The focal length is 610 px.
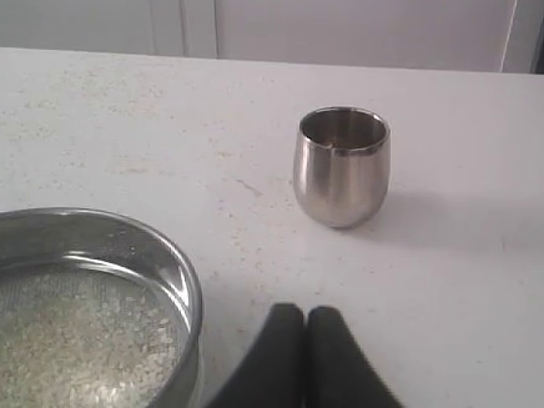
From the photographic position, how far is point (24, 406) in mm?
346

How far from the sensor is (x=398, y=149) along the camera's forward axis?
22.60 inches

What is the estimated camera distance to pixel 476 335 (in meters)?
0.39

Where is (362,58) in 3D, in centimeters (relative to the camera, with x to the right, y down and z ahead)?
(15.9, -25.7, 106.7)

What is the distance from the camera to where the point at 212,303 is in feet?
1.35

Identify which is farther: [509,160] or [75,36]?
[75,36]

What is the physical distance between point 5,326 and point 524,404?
1.025 ft

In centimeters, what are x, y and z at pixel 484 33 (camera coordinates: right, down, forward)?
(35.3, -28.4, 100.1)

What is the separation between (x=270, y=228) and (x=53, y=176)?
0.20m

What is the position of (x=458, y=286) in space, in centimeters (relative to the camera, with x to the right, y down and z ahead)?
(13.0, 5.8, 42.6)

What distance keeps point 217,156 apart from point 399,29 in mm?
587

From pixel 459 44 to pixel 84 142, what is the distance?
2.264 ft

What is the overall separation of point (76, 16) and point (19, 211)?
79.0 centimetres

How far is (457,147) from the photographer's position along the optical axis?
57.5 cm

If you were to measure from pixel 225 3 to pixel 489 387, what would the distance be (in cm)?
85.4

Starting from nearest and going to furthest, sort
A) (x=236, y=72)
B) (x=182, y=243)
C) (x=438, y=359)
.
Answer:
(x=438, y=359) < (x=182, y=243) < (x=236, y=72)

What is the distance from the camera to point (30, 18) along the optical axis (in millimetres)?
1120

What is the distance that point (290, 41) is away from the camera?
1.08 meters

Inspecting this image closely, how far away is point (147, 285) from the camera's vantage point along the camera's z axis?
0.42 metres

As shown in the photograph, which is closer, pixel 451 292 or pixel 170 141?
pixel 451 292

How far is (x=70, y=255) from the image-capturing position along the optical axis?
0.43 meters

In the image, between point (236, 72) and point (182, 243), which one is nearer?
point (182, 243)

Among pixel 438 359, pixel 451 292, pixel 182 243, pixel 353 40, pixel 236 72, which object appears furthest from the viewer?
pixel 353 40
